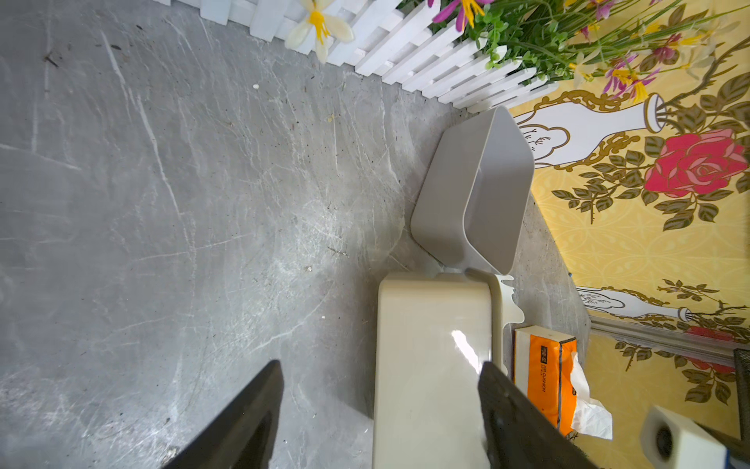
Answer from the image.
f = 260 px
<question>Operator question: is the grey bin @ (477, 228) on the right of the gripper?
1: No
2: Yes</question>
<answer>2</answer>
<question>How far should I advance the hand so its fingertips are level with the grey bin?
1: 30 cm
2: 65 cm
3: 141 cm
4: 14 cm</question>
<answer>1</answer>
